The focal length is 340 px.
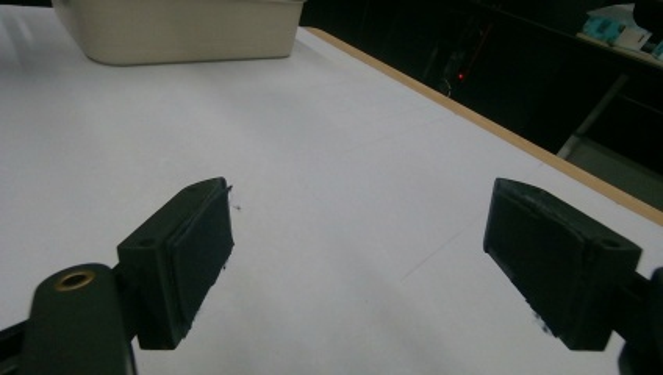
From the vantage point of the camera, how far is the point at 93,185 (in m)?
0.21

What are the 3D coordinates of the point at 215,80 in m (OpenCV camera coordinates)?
(-0.125, -0.115, 0.365)

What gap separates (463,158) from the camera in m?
0.35

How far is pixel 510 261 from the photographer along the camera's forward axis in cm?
9.2

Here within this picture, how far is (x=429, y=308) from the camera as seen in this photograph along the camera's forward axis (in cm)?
19.6

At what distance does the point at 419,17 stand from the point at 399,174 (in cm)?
134.3

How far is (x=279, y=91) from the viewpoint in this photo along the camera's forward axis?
1.248ft

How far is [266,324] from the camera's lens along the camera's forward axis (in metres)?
0.17

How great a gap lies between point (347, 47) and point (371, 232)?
0.47 metres

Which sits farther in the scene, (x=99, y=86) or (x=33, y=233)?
(x=99, y=86)

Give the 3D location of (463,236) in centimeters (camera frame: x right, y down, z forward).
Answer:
(9.9, 3.7, 25.4)

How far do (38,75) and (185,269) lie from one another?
340 mm

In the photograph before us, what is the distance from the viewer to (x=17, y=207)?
0.614ft

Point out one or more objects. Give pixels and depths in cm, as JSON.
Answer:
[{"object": "tub", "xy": [180, 32], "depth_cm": 35.5}]

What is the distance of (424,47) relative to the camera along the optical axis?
151.2 centimetres

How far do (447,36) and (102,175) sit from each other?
76.04 inches

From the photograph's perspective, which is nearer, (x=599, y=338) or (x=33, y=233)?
(x=599, y=338)

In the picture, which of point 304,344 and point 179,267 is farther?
point 304,344
